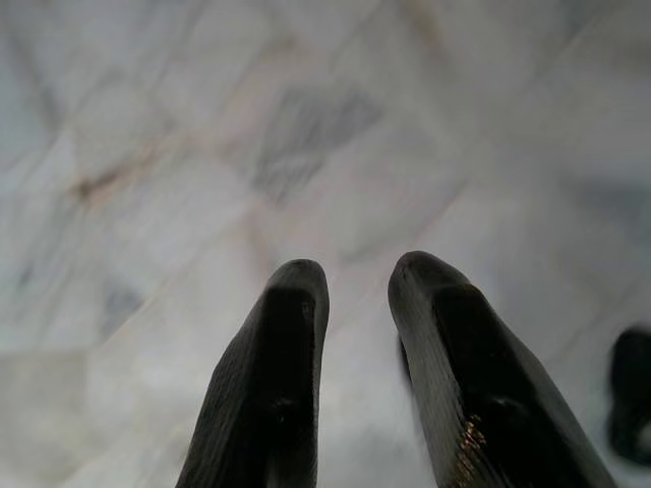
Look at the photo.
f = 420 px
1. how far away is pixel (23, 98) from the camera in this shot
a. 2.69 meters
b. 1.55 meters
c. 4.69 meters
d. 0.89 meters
d.
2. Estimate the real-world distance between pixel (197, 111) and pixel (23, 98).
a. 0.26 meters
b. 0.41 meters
b.
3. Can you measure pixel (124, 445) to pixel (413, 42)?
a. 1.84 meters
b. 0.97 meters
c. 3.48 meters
b.
